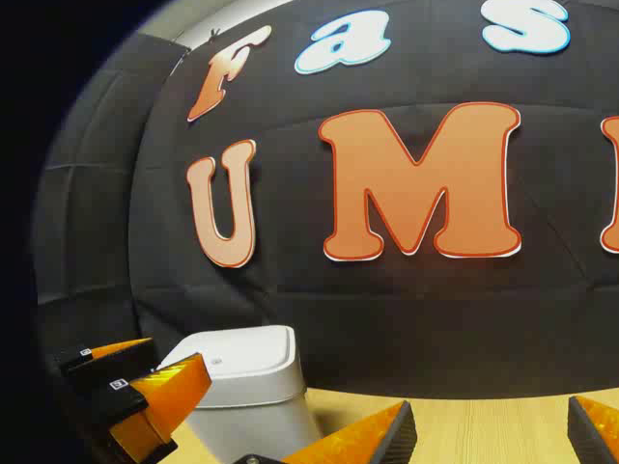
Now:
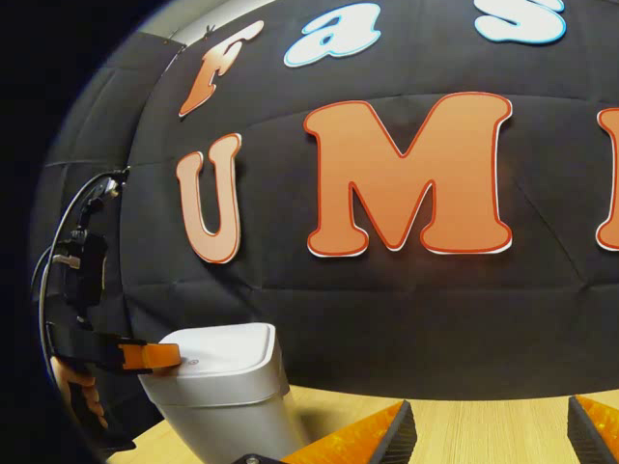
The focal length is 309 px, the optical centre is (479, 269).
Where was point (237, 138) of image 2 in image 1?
[251, 144]
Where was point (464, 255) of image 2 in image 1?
[475, 258]
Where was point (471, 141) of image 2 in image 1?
[482, 149]
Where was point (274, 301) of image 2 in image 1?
[289, 304]
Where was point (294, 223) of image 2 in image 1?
[309, 228]
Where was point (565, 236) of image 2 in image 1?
[571, 240]
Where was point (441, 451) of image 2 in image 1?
[453, 451]
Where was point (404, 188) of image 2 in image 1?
[417, 195]
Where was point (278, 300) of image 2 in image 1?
[293, 303]
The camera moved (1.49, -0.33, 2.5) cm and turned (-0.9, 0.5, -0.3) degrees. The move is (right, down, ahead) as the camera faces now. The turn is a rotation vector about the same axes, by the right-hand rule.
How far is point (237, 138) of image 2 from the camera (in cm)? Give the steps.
In image 1: (251, 144)
Lens distortion: too large to triangulate
Estimated depth ≈ 46.2 cm
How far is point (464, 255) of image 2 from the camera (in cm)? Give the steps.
In image 1: (475, 258)
Lens distortion: small
Corrected for the turn = (475, 258) rotated by (0.9, -0.5, 0.3) degrees = (472, 253)
Disparity in x = 472 − 464 = 8 px, too small to triangulate
Estimated depth ≈ 53.9 cm
